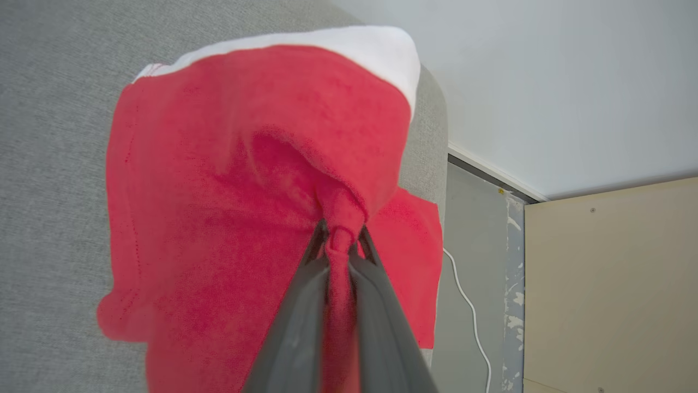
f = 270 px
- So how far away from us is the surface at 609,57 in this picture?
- Roughly 16.3 inches from the viewpoint.
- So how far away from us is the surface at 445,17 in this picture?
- Roughly 16.1 inches from the viewpoint.
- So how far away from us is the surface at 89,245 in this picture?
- Roughly 6.2 inches from the viewpoint.
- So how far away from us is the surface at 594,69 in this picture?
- Roughly 17.3 inches from the viewpoint.
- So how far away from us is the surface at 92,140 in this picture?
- Roughly 6.4 inches from the viewpoint.
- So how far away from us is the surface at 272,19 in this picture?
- Roughly 9.9 inches from the viewpoint.
